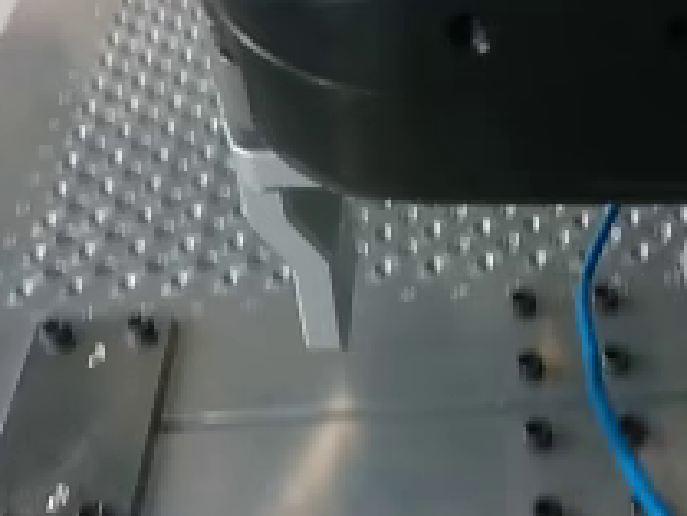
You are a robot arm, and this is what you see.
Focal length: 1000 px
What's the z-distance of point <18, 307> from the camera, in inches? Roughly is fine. About 16 in.
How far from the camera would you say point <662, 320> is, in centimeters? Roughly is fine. About 35 cm.
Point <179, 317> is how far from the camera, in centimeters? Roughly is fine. About 38 cm.
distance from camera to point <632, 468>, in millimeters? About 302 mm.
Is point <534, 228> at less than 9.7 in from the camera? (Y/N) N.
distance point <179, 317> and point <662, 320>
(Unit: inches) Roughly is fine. About 7 in.
